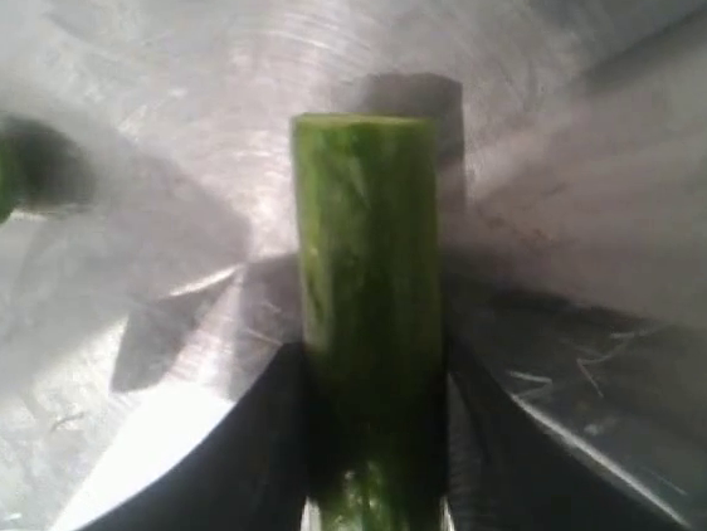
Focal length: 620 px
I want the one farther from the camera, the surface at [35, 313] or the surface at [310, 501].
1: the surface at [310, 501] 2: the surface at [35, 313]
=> 2
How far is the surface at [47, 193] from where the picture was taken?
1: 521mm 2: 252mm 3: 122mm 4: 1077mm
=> 3
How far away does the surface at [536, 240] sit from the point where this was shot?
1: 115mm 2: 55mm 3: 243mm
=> 1
